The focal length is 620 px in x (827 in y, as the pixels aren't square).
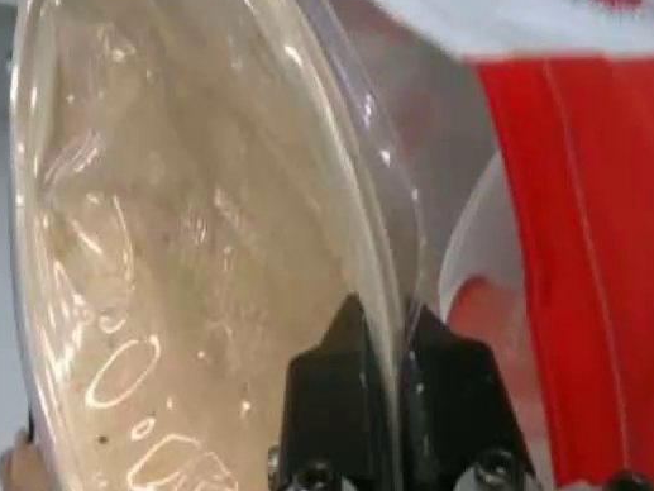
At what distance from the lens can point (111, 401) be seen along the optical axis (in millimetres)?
225

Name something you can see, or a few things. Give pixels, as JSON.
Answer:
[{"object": "clear-lidded container", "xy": [191, 205]}]

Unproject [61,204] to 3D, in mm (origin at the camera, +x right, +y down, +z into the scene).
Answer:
(-97, -11, 225)

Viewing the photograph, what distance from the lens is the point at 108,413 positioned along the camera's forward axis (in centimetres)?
22.5

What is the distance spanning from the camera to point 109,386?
0.741ft

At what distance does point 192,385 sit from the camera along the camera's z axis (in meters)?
0.219

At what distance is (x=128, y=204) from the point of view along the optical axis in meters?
0.220

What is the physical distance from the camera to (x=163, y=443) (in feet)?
0.719

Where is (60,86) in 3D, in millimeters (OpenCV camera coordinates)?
(-92, -41, 212)

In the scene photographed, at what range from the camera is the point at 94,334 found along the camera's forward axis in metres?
0.228

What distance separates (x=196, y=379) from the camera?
8.61 inches
